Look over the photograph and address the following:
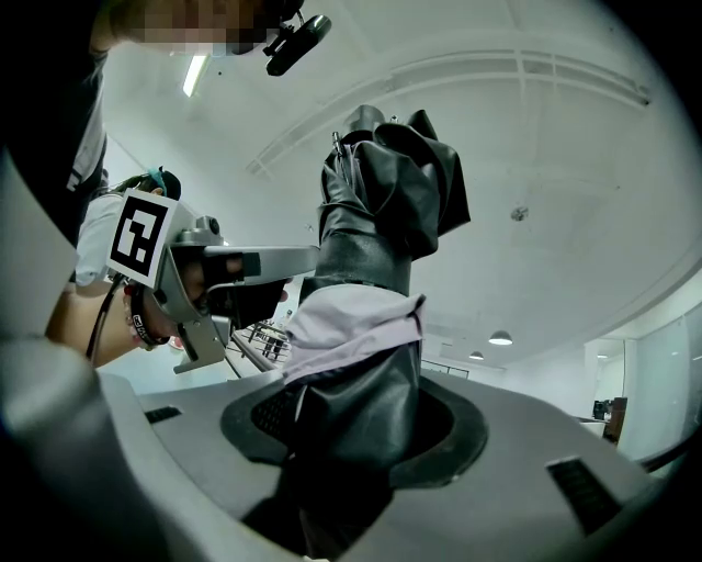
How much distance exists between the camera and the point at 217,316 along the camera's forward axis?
130mm

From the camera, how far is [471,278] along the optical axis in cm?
322.3

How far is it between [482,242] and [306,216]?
3.48 meters

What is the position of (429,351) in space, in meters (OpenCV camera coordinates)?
(3.183, 2.897, 6.178)

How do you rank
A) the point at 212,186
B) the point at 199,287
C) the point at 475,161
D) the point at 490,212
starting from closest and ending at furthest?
the point at 199,287 → the point at 475,161 → the point at 490,212 → the point at 212,186

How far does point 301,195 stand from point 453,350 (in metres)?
7.54

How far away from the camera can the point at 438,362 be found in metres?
6.01

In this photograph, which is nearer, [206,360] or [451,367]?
[206,360]

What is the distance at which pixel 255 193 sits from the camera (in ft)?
10.06

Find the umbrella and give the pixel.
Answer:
(377, 242)

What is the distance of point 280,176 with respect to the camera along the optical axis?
101.63 inches

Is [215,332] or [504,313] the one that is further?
[504,313]

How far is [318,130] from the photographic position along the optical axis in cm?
164.3

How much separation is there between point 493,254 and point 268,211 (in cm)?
477.2

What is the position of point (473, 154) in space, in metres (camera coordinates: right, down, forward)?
(1.415, -1.488, 1.392)

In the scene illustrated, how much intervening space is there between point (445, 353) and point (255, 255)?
773.3 cm

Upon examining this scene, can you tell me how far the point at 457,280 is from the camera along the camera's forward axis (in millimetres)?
3504

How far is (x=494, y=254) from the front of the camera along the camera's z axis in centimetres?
245.0
